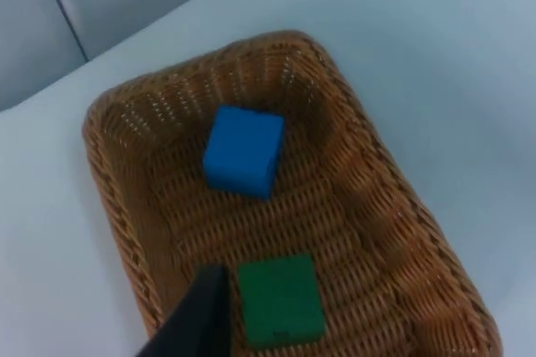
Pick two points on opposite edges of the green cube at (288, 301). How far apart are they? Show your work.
Physical size ≈ 4.9 cm
Edge pixels: (242, 308), (319, 297)
Size in the image = sqrt((319 - 242)^2 + (308 - 297)^2) = 78 px
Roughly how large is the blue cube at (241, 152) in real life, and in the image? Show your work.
Physical size ≈ 6.8 cm
Edge pixels: (232, 193), (251, 109)
Size in the image = sqrt((251 - 232)^2 + (193 - 109)^2) = 86 px
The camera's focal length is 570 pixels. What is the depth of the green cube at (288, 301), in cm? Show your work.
Distance from the camera = focal length * physical size / size in the image = 570 * 4.9 / 78 = 35.8 cm
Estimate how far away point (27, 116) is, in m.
0.497
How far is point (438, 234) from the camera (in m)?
0.373
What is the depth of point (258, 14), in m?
0.539
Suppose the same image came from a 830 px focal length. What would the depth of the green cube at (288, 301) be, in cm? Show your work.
Distance from the camera = focal length * physical size / size in the image = 830 * 4.9 / 78 = 52.1 cm
